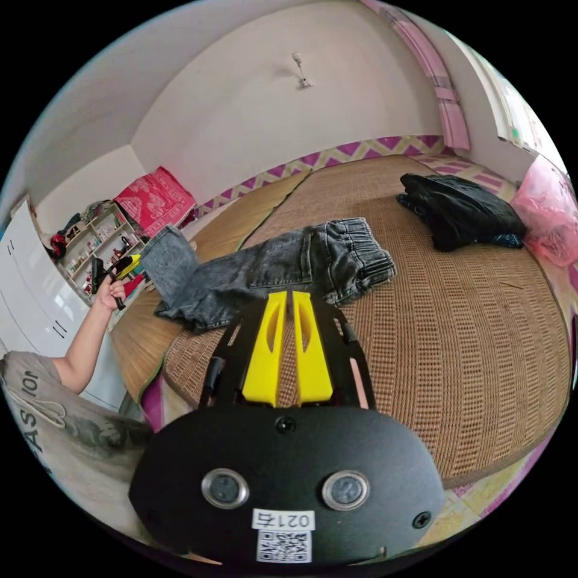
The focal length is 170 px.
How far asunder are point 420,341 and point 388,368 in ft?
0.192

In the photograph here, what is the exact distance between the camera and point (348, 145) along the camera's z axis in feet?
3.593

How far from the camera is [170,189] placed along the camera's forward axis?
1.771m

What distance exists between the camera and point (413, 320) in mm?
206

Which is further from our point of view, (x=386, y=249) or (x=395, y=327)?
(x=386, y=249)

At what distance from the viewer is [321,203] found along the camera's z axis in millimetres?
624

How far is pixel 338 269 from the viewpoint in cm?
28.3

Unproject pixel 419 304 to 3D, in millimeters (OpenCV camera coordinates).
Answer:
(195, 15, 217)

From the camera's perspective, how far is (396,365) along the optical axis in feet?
0.587

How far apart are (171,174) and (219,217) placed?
64.81 inches

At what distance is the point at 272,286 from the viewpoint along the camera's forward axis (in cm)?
34.0

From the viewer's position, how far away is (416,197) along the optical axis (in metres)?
0.321

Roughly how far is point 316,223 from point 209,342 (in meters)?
0.450

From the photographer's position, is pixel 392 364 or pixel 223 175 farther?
pixel 223 175

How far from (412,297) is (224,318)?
355 mm

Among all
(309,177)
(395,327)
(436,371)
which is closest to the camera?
(436,371)

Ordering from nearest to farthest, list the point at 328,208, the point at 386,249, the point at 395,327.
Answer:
the point at 395,327 → the point at 386,249 → the point at 328,208

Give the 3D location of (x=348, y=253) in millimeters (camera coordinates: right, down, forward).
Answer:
(103, -75, 295)

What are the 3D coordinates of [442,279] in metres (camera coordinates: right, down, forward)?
(0.256, -0.025, 0.222)

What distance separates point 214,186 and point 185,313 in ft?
7.070

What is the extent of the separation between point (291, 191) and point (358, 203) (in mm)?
586

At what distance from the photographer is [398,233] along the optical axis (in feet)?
1.098

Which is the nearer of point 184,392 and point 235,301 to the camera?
point 184,392
